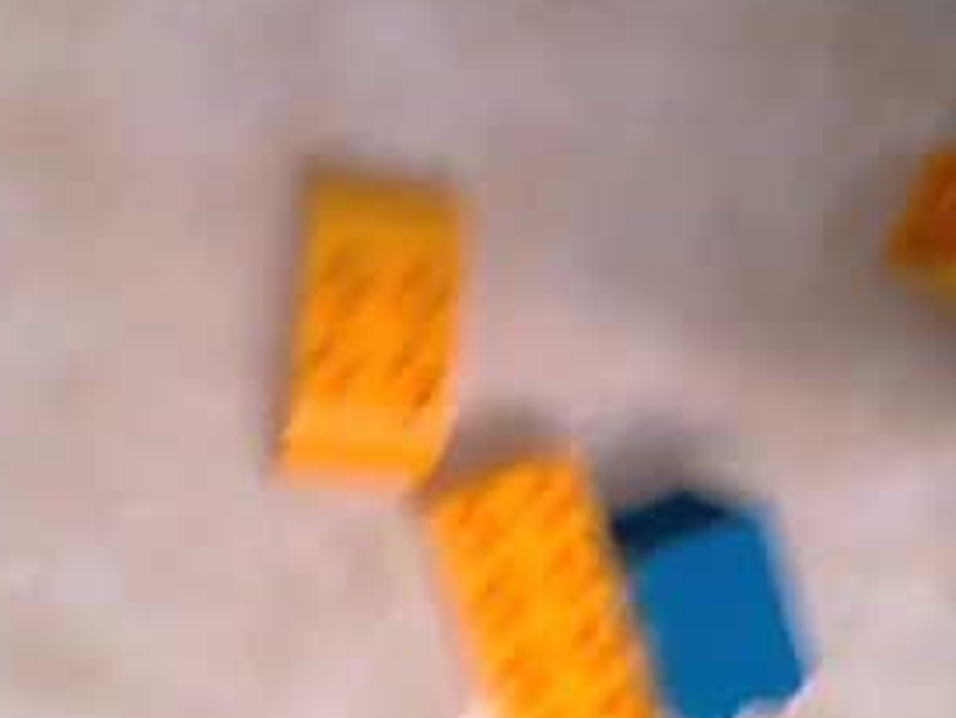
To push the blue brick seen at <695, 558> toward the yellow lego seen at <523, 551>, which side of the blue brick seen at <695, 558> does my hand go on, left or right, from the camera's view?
Right
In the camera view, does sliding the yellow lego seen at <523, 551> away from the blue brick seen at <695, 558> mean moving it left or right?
Left
